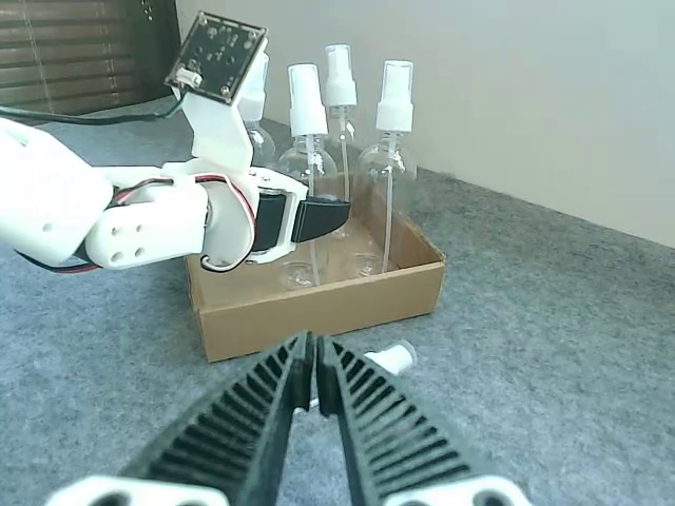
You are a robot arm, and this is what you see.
[request] How far off is the point at <102, 26> from whoever took this picture (cm)? No need to be exact. Format: JSON
[reply] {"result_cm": 66}
[request] How far off is the box located at <316, 300> from whoever took this picture (cm)? No need to be exact. Format: JSON
[reply] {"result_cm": 27}
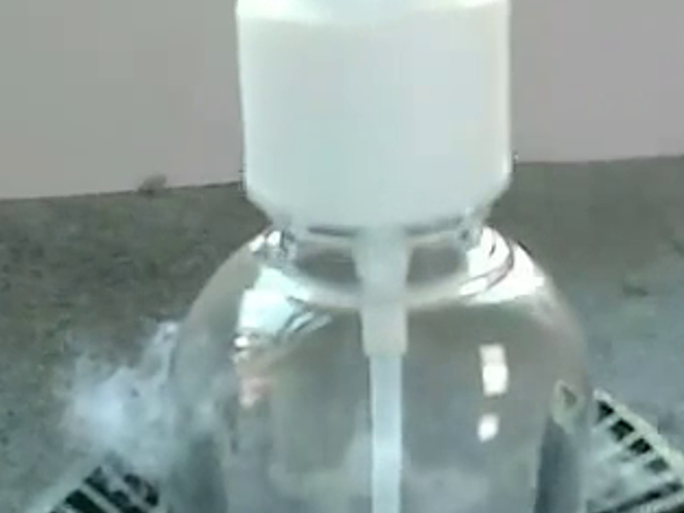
[request] How far off is the bottle located at <363, 370> from whoever took this picture (cm)? No need to be exact. Format: JSON
[reply] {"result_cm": 9}
[request] How far off is the point at <99, 247> from whoever took this picture (cm)? No need to be exact. Format: JSON
[reply] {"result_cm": 45}
